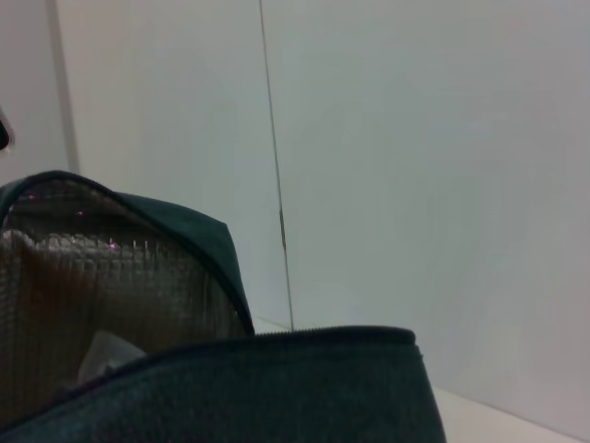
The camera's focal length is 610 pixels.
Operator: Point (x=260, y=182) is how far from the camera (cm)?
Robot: The distance between the lens and point (x=260, y=182) is 70.3 cm.
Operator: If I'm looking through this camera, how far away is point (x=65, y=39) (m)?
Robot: Point (x=65, y=39) is at a depth of 1.183 m.
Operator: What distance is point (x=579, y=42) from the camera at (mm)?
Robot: The camera sees point (x=579, y=42) at a depth of 384 mm.
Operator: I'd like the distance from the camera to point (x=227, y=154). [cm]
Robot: Point (x=227, y=154) appears at a camera distance of 75.1 cm.
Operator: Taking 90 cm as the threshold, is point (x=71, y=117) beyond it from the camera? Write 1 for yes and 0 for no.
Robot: 1
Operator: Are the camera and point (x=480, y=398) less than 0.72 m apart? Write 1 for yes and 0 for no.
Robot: 1
